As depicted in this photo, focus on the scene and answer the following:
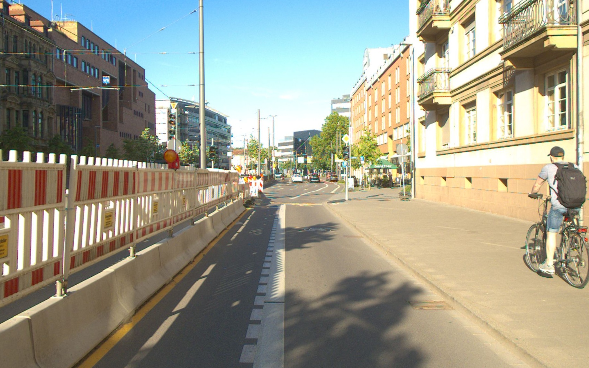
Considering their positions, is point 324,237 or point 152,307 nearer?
point 152,307

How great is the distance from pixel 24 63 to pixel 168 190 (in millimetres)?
59001

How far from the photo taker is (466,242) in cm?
1173

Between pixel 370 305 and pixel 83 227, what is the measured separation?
11.4 ft

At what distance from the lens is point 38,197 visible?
3.98 meters

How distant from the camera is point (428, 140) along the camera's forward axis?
28.6m

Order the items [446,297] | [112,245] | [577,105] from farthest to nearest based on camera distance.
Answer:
[577,105] → [446,297] → [112,245]

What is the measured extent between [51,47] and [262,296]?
223ft

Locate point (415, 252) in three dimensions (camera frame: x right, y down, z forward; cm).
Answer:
(230, 124, 1064)

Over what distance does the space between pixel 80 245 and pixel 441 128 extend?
77.4 ft

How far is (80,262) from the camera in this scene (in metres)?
4.92

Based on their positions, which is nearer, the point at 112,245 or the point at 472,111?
the point at 112,245

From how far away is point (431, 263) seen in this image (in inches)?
369

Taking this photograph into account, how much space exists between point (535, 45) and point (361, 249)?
24.2 feet

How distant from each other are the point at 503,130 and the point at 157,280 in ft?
48.6

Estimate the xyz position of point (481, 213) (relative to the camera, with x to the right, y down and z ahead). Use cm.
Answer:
(622, 94, 1861)

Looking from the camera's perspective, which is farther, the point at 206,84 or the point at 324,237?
the point at 206,84

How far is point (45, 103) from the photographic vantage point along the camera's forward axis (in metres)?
62.5

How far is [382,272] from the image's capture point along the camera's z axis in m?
9.10

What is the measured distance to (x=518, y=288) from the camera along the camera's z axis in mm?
7141

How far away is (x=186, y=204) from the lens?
1007 centimetres

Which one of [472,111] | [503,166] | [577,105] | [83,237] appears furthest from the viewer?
[472,111]

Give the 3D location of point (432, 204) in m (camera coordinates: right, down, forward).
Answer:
(5.93, 0.83, 23.94)
